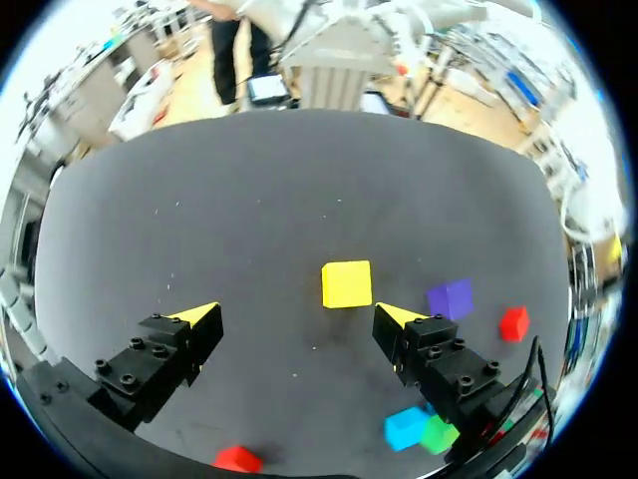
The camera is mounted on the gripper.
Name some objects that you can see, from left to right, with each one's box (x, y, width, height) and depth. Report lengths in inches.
1. yellow cube: [322, 260, 50, 48], 5.3 in
2. purple cube: [427, 278, 47, 42], 5.2 in

